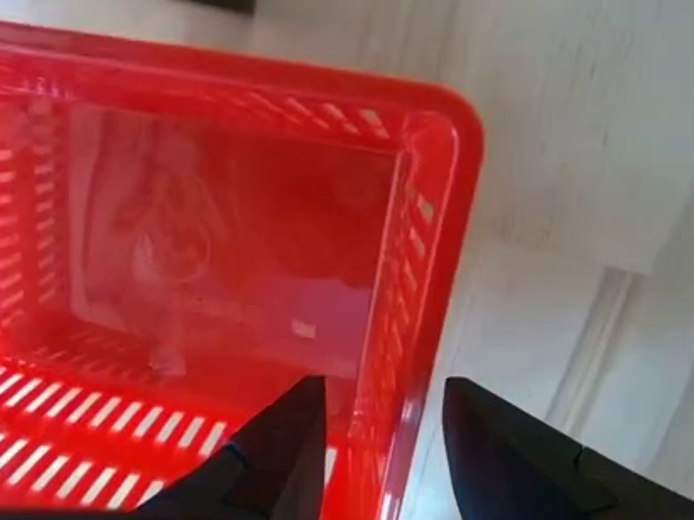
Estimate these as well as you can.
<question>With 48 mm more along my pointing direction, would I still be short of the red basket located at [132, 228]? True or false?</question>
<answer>true</answer>
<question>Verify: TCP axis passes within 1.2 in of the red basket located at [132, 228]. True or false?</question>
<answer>false</answer>
